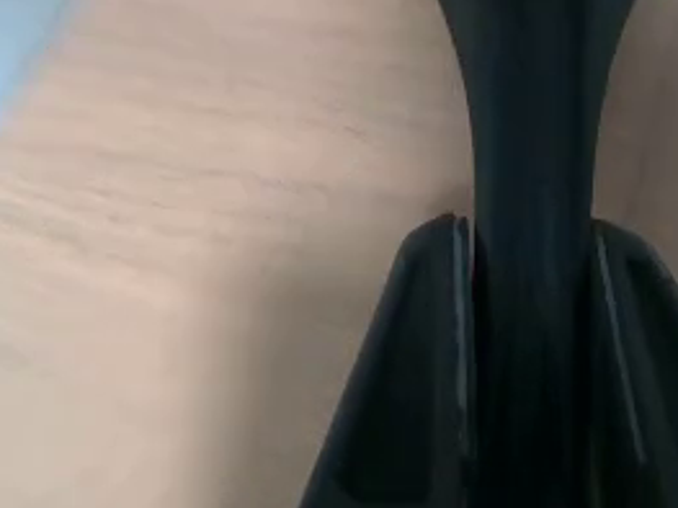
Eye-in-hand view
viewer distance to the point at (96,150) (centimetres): 18.7
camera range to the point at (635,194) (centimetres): 16.9
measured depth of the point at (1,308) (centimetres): 17.9
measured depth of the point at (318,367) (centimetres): 16.6
